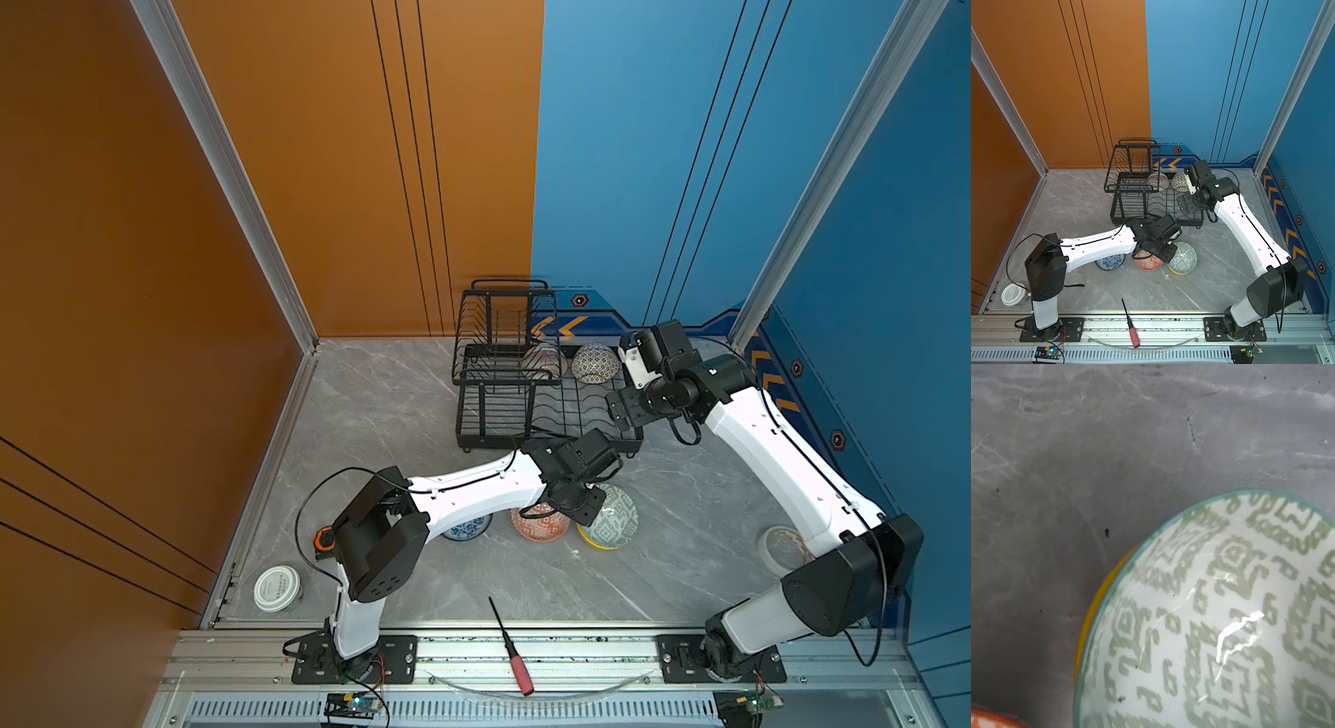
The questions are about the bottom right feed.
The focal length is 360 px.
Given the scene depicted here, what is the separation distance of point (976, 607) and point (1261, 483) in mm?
163

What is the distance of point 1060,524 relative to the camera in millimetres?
180

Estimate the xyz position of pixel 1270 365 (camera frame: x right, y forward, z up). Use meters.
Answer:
(0.063, 0.213, 0.090)

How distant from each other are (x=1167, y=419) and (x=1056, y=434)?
0.058 metres

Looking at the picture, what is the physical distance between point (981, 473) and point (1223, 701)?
0.497ft

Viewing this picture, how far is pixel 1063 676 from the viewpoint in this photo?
175mm

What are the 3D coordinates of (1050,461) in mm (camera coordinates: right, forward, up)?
(-52, 180, 38)

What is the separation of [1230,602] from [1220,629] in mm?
13

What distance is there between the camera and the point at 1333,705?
144 millimetres

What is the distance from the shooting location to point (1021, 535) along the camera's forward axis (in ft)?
0.573

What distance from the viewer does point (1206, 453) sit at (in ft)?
0.661

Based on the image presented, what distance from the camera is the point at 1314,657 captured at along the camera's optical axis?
0.499 ft

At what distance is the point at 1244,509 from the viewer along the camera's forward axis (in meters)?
0.116

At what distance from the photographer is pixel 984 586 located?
0.553 feet

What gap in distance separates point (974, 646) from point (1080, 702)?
105mm

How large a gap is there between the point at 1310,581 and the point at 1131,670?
77mm

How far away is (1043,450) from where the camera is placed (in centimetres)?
18.0

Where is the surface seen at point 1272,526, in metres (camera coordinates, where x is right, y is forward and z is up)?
(0.041, 0.129, 0.006)
